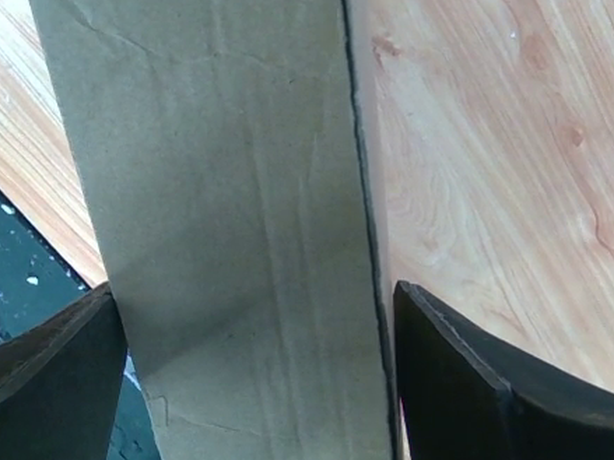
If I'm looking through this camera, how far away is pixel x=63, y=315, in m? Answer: 0.114
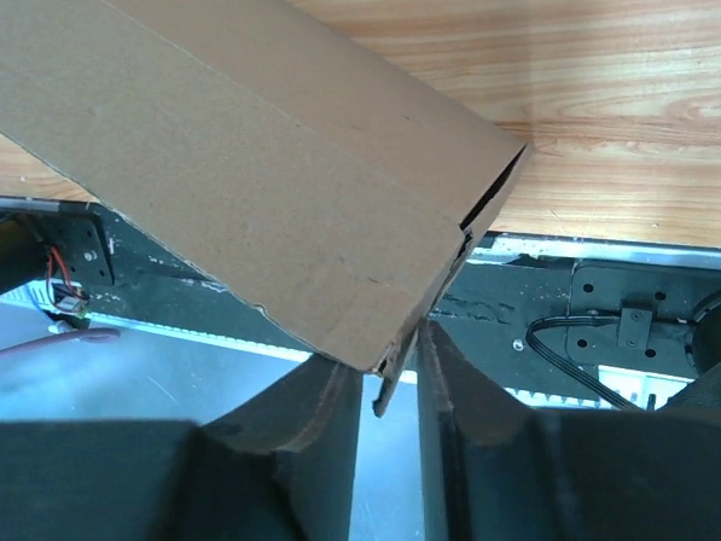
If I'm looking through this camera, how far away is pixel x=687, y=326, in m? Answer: 0.294
